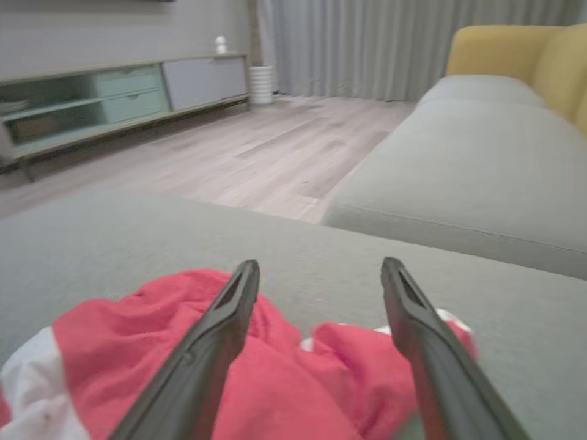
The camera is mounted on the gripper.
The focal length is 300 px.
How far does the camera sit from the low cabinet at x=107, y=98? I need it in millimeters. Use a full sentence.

The low cabinet at x=107, y=98 has a depth from the camera of 1902 millimeters.

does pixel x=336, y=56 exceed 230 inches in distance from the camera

No

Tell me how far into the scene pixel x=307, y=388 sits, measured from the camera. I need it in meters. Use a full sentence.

The estimated depth of pixel x=307, y=388 from the camera is 0.139 meters.

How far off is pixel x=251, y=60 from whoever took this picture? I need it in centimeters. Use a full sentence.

Pixel x=251, y=60 has a depth from the camera of 325.0 centimeters.

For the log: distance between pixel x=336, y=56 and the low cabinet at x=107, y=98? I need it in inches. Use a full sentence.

The Euclidean distance from pixel x=336, y=56 to the low cabinet at x=107, y=98 measures 96.7 inches.

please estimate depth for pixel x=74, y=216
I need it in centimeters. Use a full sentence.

The distance between the lens and pixel x=74, y=216 is 45.1 centimeters.

